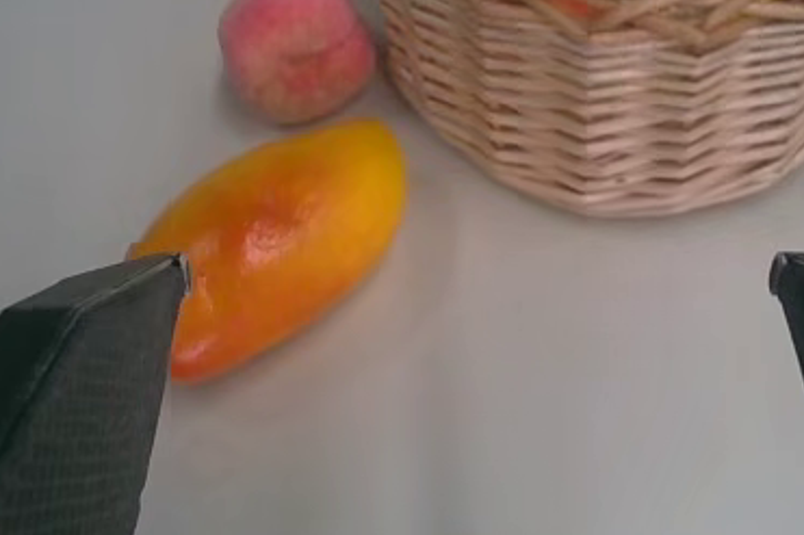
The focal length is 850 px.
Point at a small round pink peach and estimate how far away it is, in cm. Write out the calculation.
Pixel: (291, 33)
Edges: (233, 86), (352, 7)
Size in the image = sqrt((352 - 233)**2 + (86 - 7)**2) = 143 px
Actual size ~ 5.4 cm
Distance from the camera = focal length * actual size / size in the image = 850 * 5.4 / 143 = 32.1 cm
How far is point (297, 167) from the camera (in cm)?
27.6
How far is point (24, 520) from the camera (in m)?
0.061
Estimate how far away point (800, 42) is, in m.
0.249
